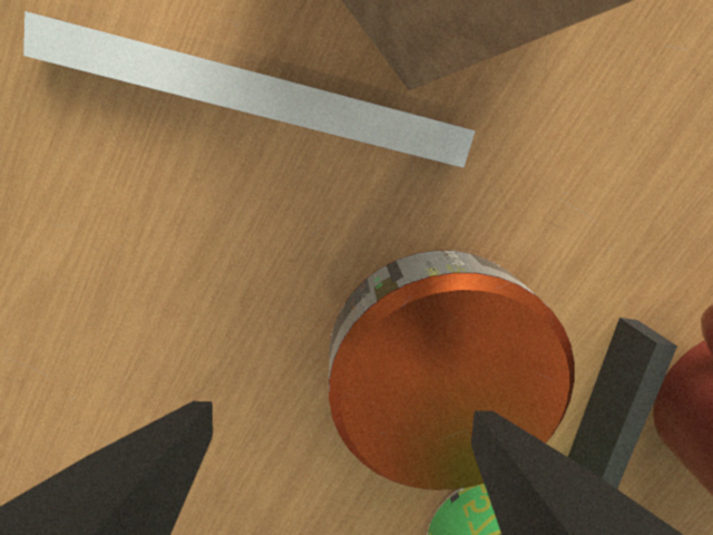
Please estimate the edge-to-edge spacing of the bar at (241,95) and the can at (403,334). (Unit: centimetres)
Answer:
3.1
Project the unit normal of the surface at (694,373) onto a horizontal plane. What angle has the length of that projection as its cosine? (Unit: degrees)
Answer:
3
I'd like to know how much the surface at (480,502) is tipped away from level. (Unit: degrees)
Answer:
90
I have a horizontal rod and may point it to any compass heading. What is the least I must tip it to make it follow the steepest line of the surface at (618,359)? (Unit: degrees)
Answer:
90
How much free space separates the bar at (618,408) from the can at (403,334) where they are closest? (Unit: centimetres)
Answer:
3.0
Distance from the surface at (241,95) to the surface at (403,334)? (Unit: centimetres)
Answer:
9.1
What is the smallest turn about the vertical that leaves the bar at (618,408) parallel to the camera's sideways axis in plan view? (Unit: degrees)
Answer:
80
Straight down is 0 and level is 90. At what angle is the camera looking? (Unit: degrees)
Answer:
18
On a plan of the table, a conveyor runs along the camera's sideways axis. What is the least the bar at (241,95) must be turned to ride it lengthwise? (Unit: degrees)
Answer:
14
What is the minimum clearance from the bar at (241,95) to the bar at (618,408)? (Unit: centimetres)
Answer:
9.4
